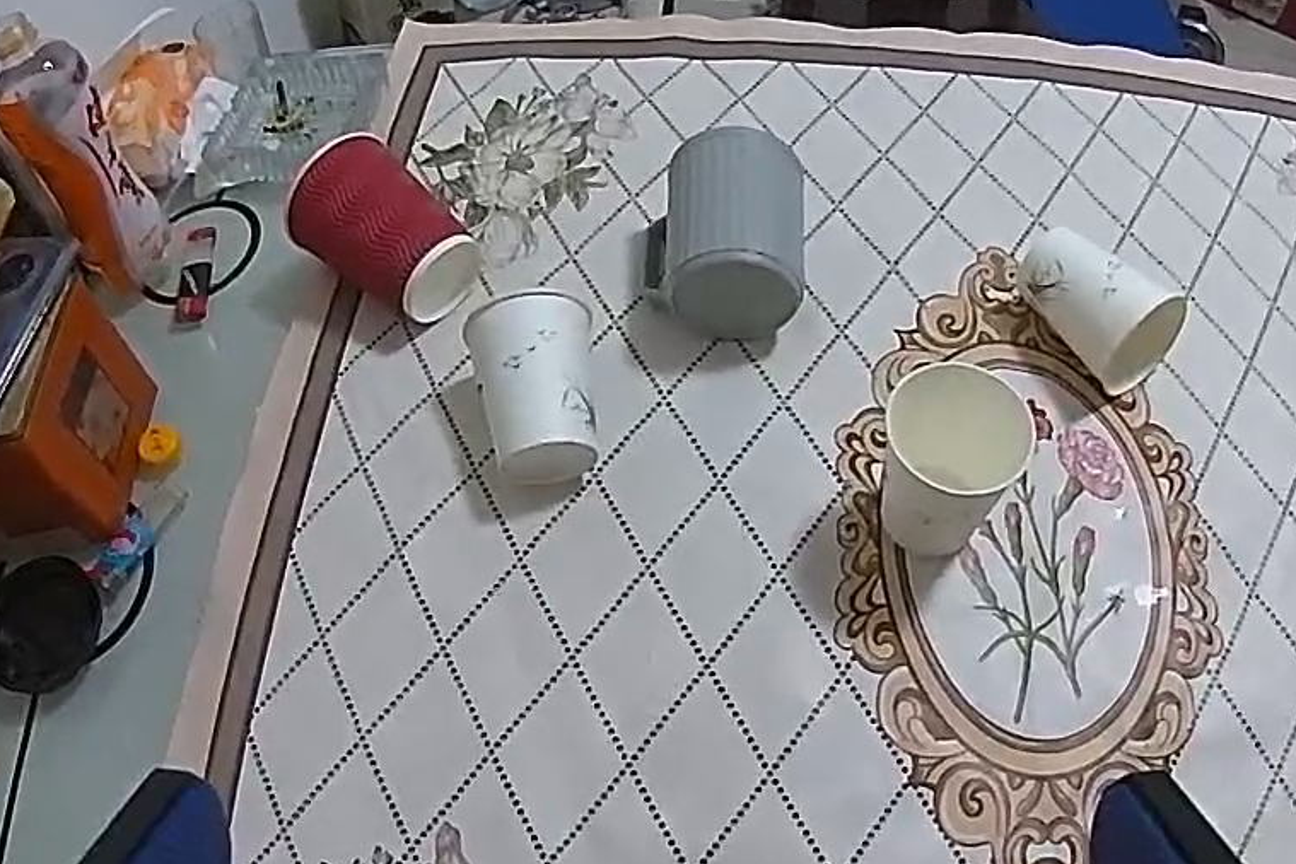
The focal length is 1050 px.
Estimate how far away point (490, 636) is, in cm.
53.5
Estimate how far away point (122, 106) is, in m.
0.703
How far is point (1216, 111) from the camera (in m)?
0.724
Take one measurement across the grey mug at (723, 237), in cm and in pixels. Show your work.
Actual span ≈ 12.6 cm
Edges: (723, 127), (723, 337)
Span in the image = 337 - 127 = 210 px
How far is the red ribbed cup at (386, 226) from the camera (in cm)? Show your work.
Actual span ≈ 7.7 cm
Edges: (338, 276), (426, 187)
Span in the image = √((426 - 338)² + (276 - 187)²) = 125 px
Distance = focal length · actual span / span in the image = 1050 · 7.7 / 125 = 64.7 cm
